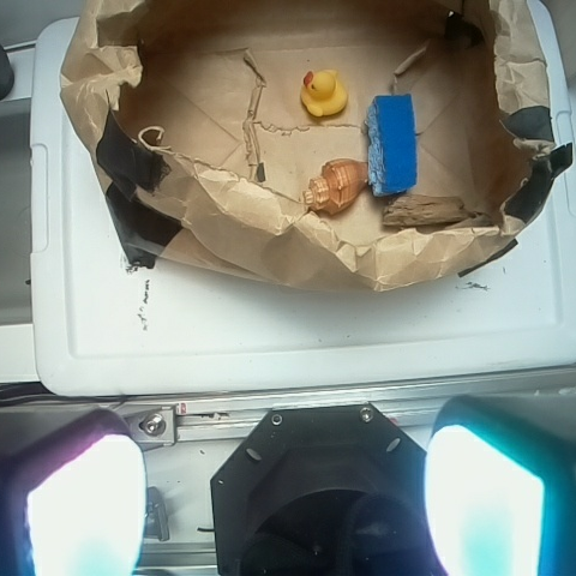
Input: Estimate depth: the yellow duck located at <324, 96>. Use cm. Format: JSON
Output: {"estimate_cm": 27.4}
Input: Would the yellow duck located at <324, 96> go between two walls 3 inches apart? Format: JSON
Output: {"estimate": true}
